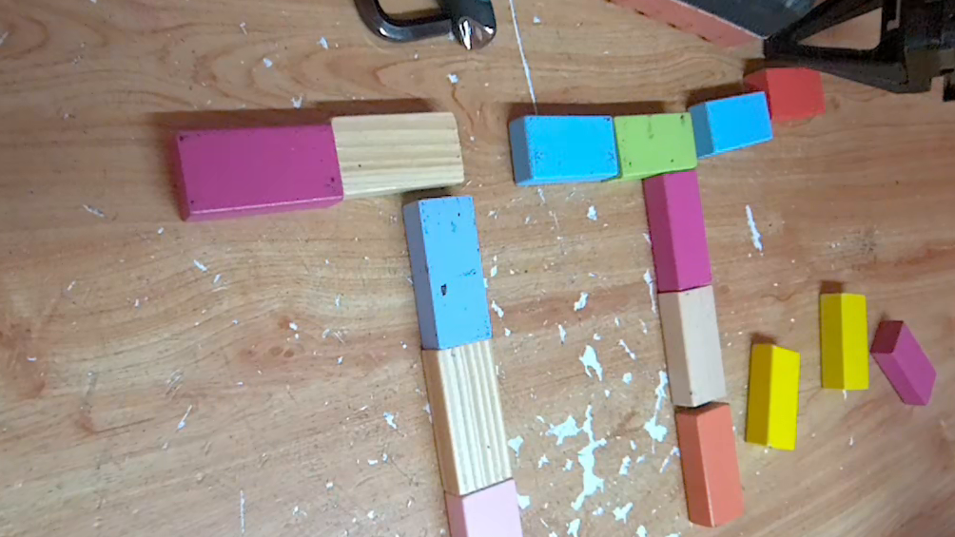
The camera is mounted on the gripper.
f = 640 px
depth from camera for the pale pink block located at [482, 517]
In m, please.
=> 0.28
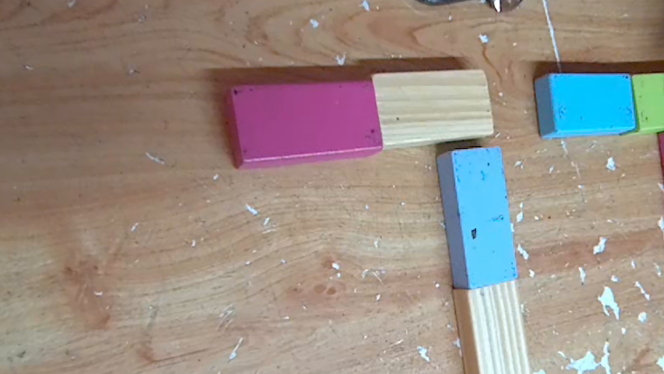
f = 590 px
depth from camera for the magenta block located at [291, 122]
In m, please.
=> 0.23
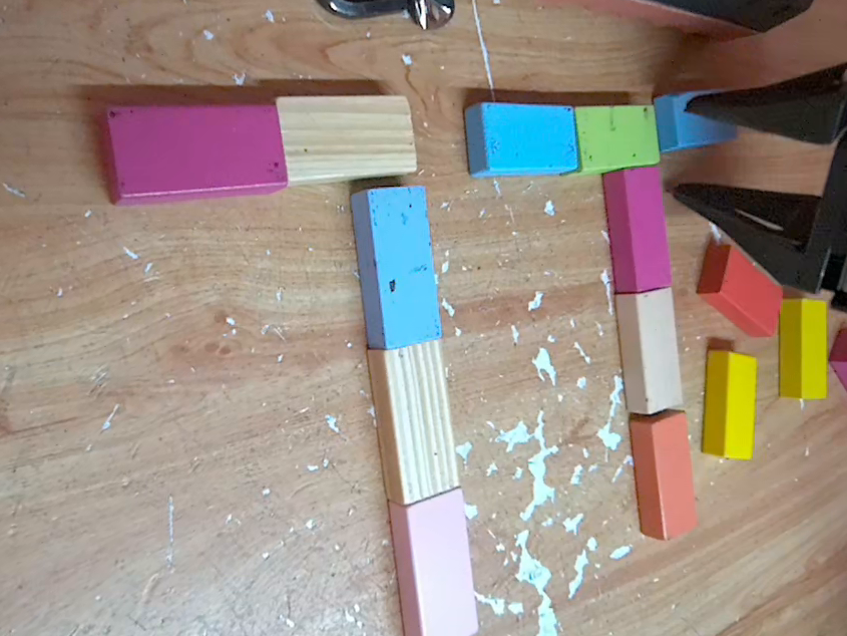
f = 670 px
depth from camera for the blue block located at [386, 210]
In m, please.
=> 0.27
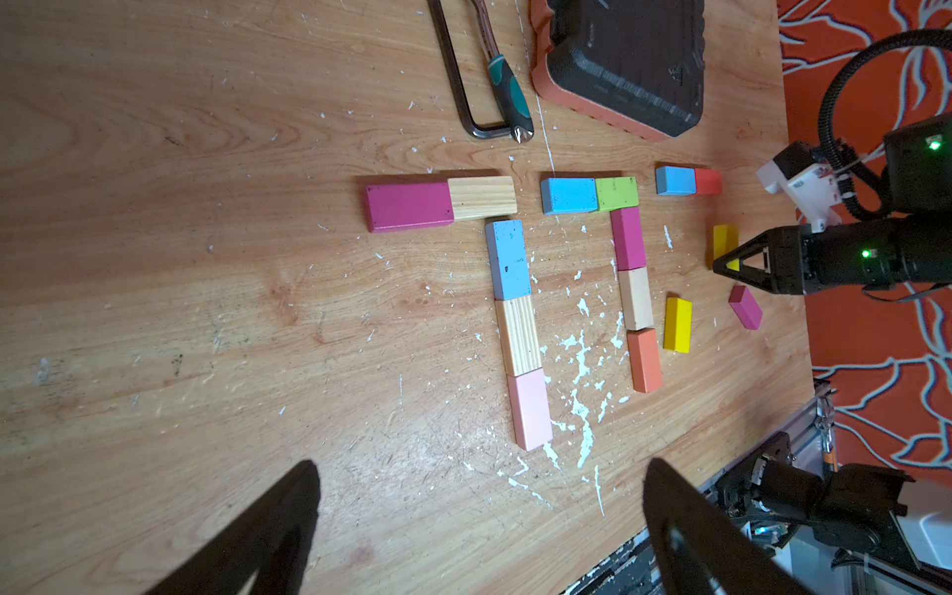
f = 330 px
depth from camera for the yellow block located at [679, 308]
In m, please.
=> 0.38
